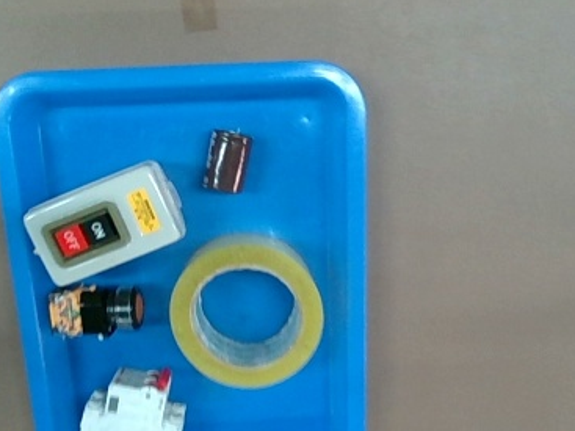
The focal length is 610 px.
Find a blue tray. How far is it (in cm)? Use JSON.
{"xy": [68, 129], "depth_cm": 45.0}
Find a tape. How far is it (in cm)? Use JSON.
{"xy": [235, 364], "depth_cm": 45.8}
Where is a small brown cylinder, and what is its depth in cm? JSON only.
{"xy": [229, 155], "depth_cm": 43.5}
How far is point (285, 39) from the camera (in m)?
0.440
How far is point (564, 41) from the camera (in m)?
0.446
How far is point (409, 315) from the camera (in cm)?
50.0
